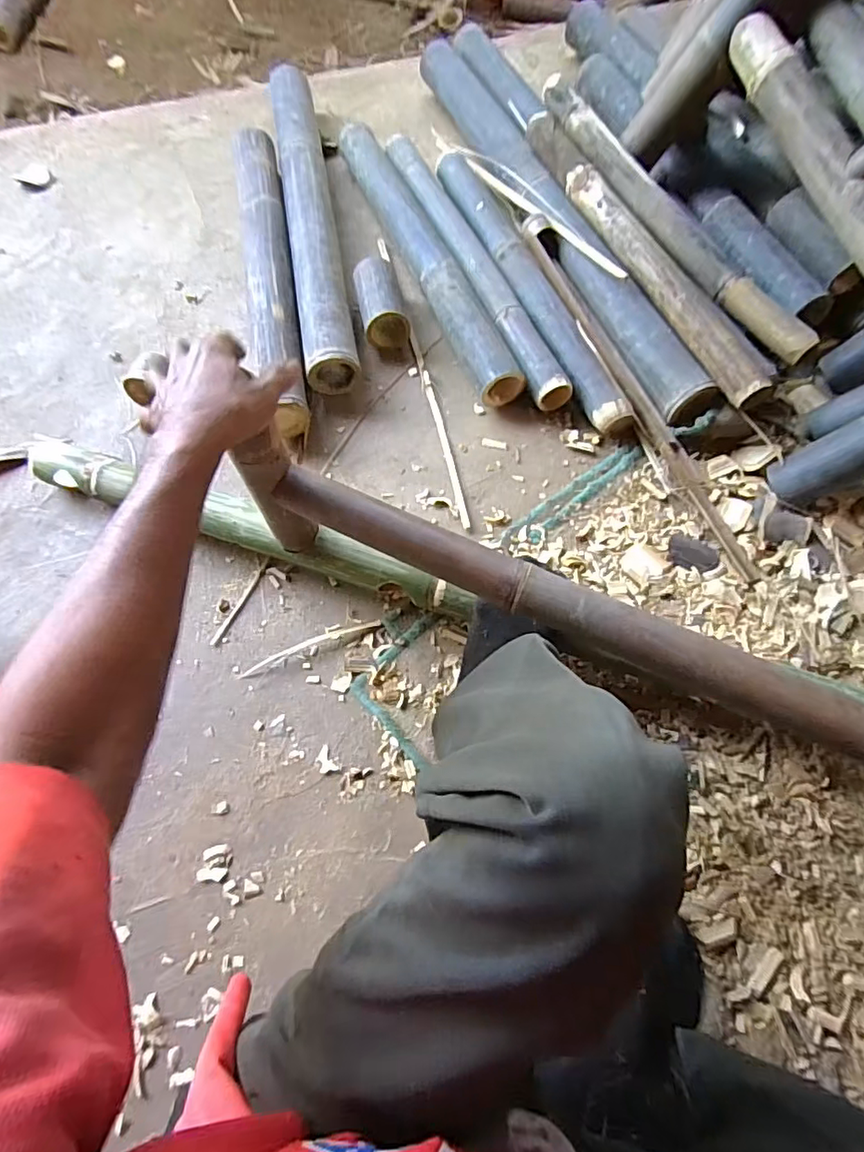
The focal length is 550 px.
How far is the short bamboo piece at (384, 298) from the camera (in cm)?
92.4
